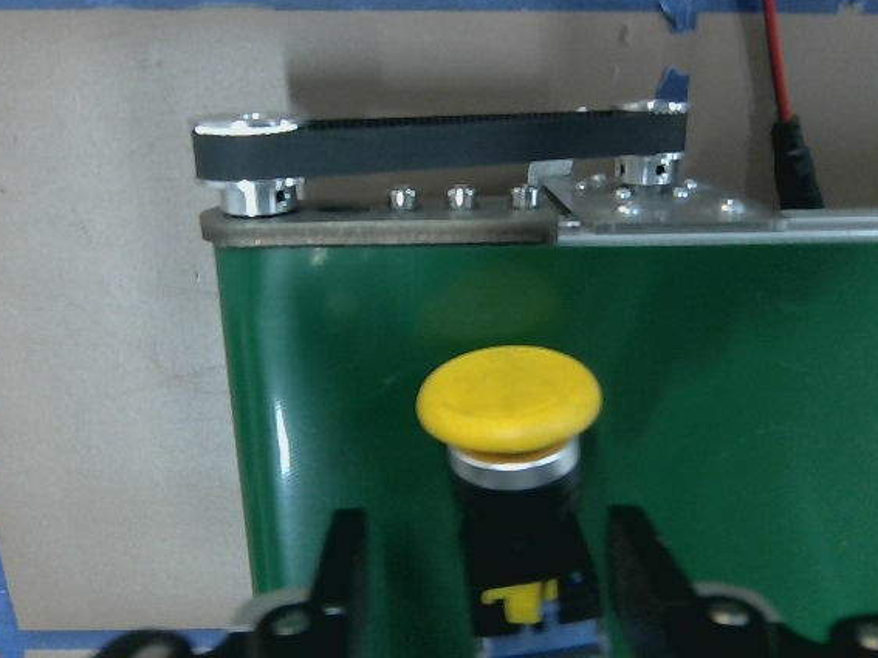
How far above or below the gripper's pointing line does the yellow button seen at (502, 398) sit in the in-hand camera, in millimeters? up: 35 mm
Which way is the yellow button seen at (502, 398) from the fingertips, left or right, and how far, in millimeters? right: 3 mm
